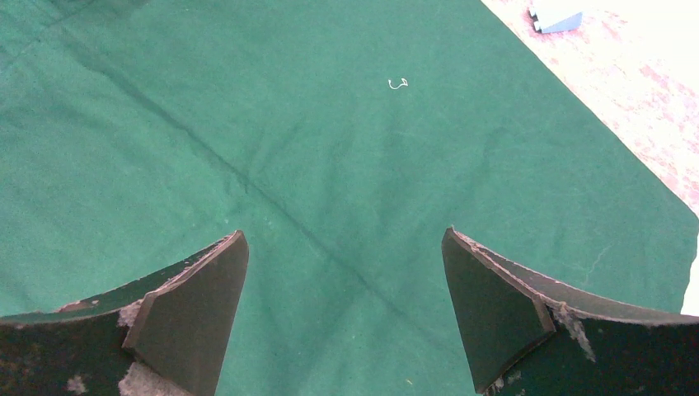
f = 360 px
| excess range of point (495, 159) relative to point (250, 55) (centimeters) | 4.6 |
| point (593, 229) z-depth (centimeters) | 35.6 |
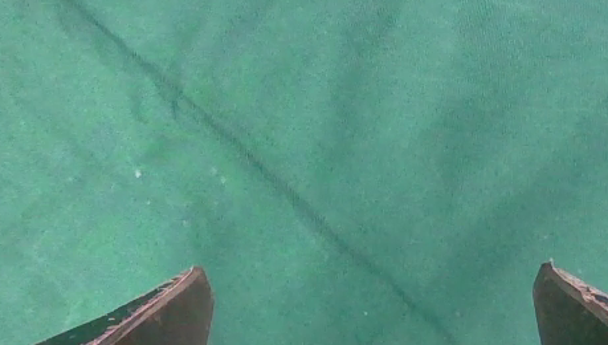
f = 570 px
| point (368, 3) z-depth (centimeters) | 23.8 |
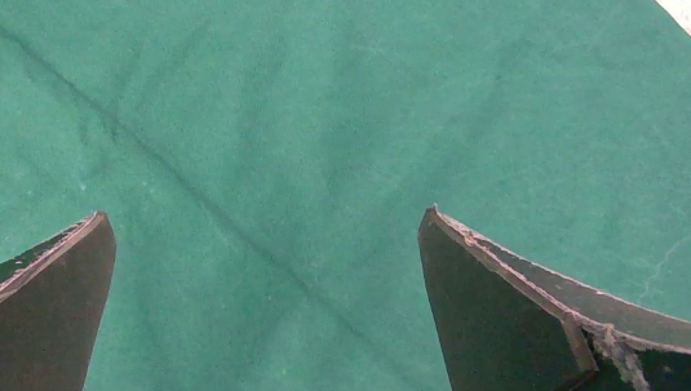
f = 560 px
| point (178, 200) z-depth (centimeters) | 26.6 |
